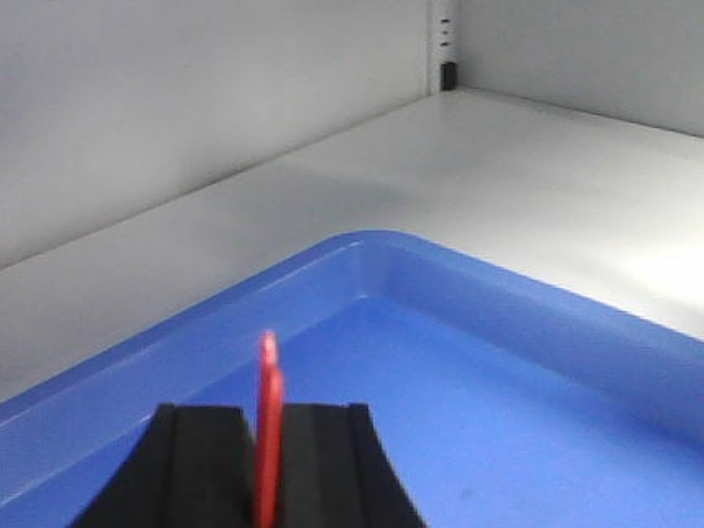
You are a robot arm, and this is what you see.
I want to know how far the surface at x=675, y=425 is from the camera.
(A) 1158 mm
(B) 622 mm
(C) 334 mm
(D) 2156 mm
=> (C)
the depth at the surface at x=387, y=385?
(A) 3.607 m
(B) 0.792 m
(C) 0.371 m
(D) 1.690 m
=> (C)
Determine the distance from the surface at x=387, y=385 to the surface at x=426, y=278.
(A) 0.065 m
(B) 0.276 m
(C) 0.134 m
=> (A)
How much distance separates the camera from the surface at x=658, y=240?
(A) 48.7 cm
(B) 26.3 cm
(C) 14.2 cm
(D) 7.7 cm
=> (A)
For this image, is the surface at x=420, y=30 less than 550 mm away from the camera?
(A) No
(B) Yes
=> (A)
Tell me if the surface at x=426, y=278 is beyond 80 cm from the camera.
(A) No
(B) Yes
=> (A)
